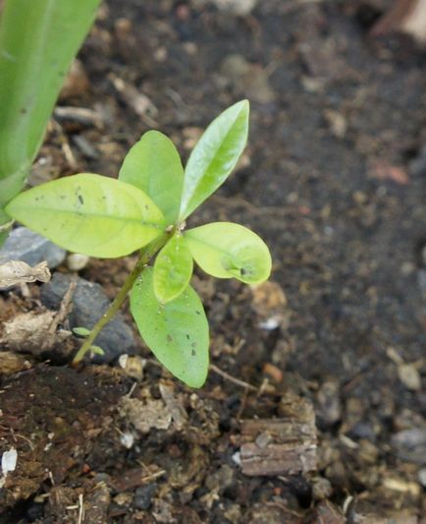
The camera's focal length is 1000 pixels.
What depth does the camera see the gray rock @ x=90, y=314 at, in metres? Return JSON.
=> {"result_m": 0.323}
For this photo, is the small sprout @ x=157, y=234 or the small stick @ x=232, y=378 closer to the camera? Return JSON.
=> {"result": "small sprout"}
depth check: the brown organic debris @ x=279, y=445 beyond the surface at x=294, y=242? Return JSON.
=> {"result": false}
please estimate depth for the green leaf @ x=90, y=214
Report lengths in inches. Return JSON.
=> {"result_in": 10.4}
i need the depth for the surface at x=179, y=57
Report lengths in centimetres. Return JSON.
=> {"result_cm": 44.9}
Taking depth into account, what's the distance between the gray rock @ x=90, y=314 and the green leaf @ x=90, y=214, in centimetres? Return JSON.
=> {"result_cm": 6.6}
